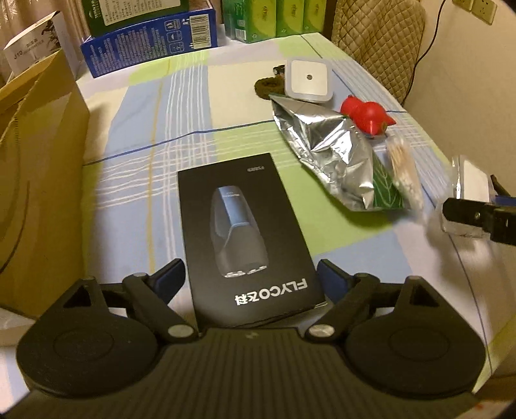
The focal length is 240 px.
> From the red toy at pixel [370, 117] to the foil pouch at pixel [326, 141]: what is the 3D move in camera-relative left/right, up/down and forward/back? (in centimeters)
Left: 6.4 cm, down: 4.0 cm, back: 1.9 cm.
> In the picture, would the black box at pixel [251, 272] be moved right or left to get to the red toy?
Right.
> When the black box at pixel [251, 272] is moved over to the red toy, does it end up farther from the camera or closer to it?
Farther.
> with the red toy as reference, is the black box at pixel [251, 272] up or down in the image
Down.
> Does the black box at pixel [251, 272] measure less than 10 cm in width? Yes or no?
Yes.
